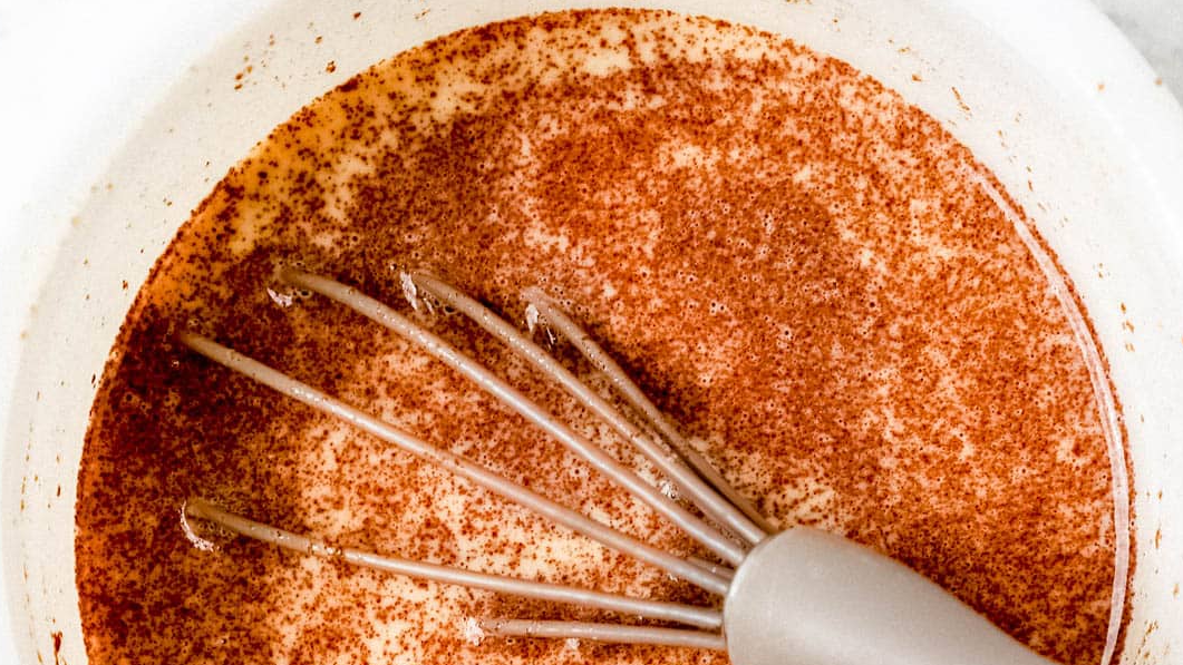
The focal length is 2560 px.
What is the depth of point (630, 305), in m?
0.422
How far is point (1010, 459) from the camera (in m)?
0.420
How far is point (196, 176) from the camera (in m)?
0.413
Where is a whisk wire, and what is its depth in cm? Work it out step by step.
Position in the image: (459, 463)
Opposite edges: (180, 336), (726, 590)
Size in the image = sqrt((726 - 180)^2 + (590 - 336)^2) = 602 px
Real size: about 9.5 cm
Depth = focal length * real size / size in the image = 2560 * 9.5 / 602 = 40.4 cm
